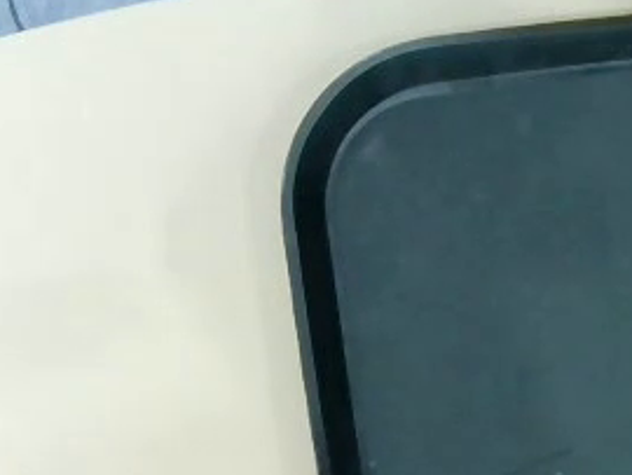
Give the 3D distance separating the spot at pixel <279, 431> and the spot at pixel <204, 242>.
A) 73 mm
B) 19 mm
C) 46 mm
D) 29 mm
A
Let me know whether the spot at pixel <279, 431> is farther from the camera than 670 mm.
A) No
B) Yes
A
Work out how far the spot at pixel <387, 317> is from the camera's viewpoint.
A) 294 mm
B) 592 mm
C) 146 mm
A
